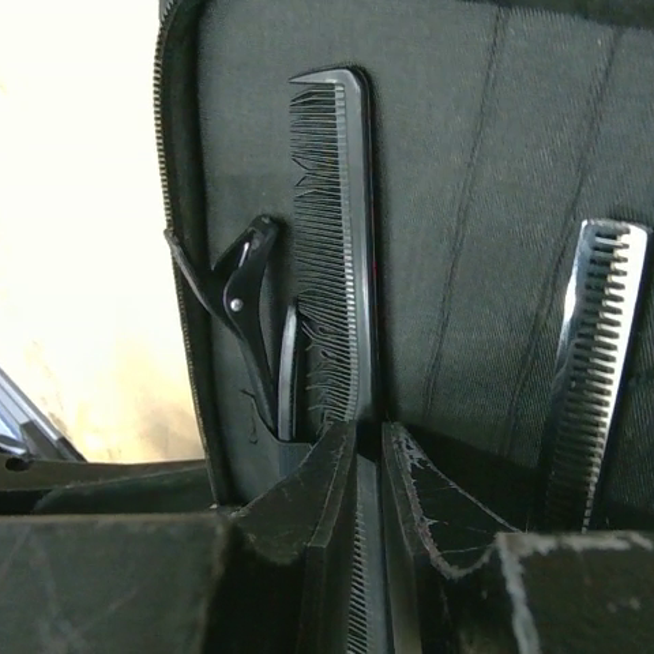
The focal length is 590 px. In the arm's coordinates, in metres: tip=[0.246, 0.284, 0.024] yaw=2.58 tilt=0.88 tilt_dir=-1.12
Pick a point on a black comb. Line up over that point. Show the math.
Black comb: pixel (345, 232)
Spot straight below the gripper: (370, 439)
Error right in the picture ≈ -0.010 m
Error up in the picture ≈ 0.050 m
Picture right, in the arm's axes = (cos(yaw), sin(yaw)) = (cos(2.58), sin(2.58)) = (-0.846, 0.533)
Picture up, in the arm's axes = (-sin(yaw), cos(yaw)) = (-0.533, -0.846)
Move = error right × picture right + error up × picture up = -0.010 × (-0.846, 0.533) + 0.050 × (-0.533, -0.846) = (-0.018, -0.048) m
Target = tip + move = (0.246, 0.284) + (-0.018, -0.048) = (0.228, 0.236) m
Distance to move = √((-0.018)² + (-0.048)²) = 0.051 m
Already lined up (within 0.02 m)? 0.051 ≥ 0.02, so no
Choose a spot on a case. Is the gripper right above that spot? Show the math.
Case: pixel (497, 205)
Spot straight below the gripper: (370, 439)
Error right in the picture ≈ 0.029 m
Error up in the picture ≈ 0.062 m
Picture right, in the arm's axes = (cos(yaw), sin(yaw)) = (cos(2.58), sin(2.58)) = (-0.846, 0.533)
Picture up, in the arm's axes = (-sin(yaw), cos(yaw)) = (-0.533, -0.846)
Move = error right × picture right + error up × picture up = 0.029 × (-0.846, 0.533) + 0.062 × (-0.533, -0.846) = (-0.058, -0.037) m
Target = tip + move = (0.246, 0.284) + (-0.058, -0.037) = (0.188, 0.247) m
Distance to move = √((-0.058)² + (-0.037)²) = 0.069 m
Lined up (within 0.02 m)? 0.069 ≥ 0.02, so no
